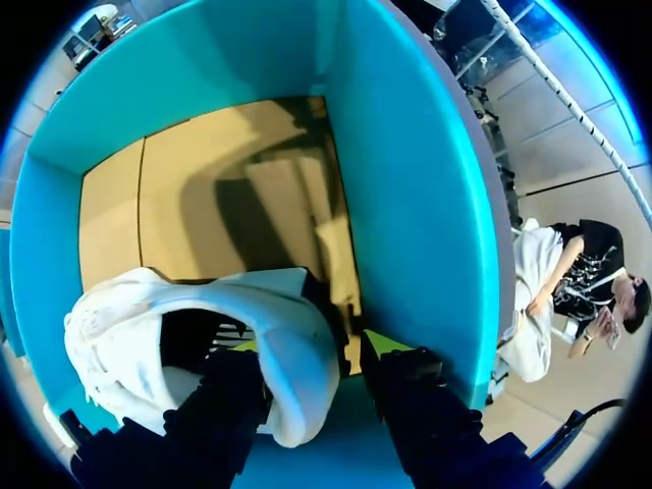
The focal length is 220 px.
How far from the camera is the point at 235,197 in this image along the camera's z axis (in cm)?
17.3

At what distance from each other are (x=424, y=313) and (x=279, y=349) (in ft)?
0.20

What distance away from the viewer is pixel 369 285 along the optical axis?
15.7 cm

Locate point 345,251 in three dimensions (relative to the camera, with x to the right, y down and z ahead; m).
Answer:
(0.018, 0.001, 0.181)

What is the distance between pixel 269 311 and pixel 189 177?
162mm

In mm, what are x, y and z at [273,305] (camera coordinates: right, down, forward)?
(-23, 26, 96)

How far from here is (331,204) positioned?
0.595 feet

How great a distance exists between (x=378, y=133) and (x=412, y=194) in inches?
1.62

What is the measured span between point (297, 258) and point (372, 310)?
73 millimetres

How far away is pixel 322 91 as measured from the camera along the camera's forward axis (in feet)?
0.58

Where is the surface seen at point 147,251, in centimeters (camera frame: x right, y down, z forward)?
(-17.5, 0.1, 16.1)

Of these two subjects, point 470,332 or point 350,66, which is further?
point 350,66

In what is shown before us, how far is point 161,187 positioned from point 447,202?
0.23 metres

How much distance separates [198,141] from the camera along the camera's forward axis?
0.17 m

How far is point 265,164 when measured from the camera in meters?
0.18

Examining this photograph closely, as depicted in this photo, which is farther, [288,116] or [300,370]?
[288,116]

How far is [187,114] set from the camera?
0.16 meters

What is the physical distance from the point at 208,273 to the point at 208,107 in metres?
0.17

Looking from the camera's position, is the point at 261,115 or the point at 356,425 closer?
the point at 356,425

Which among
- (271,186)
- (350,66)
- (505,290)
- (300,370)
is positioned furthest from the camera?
(505,290)

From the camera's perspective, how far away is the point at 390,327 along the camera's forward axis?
0.12 meters

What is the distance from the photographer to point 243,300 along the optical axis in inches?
3.52

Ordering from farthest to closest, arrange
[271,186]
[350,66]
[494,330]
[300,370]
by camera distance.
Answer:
[271,186]
[350,66]
[300,370]
[494,330]
